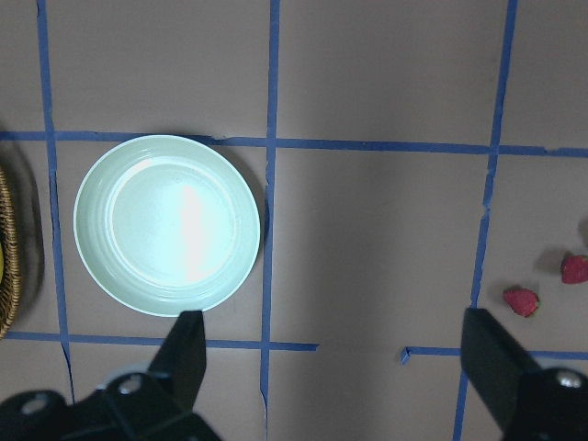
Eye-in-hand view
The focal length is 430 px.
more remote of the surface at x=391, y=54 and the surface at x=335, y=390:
the surface at x=335, y=390
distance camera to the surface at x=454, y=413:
21 inches
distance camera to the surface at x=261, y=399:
20 inches
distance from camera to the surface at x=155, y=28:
17 inches
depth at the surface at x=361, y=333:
20 inches
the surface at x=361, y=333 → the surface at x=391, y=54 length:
12 inches
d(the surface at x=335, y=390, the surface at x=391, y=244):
8 inches
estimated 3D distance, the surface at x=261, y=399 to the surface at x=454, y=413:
9 inches
